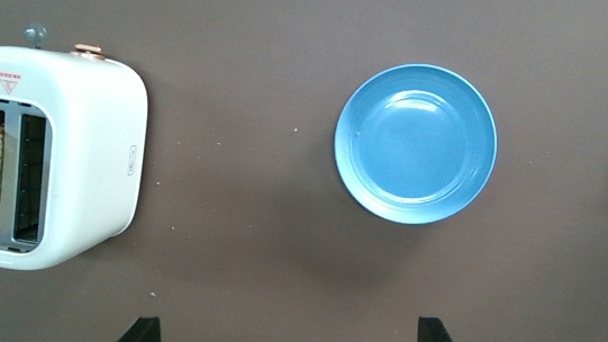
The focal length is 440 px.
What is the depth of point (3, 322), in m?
0.622
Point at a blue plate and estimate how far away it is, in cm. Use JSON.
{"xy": [416, 136], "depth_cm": 55.3}
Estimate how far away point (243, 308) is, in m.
0.602
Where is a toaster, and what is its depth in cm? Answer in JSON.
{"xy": [71, 110], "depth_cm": 41.6}
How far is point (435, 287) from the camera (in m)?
0.584
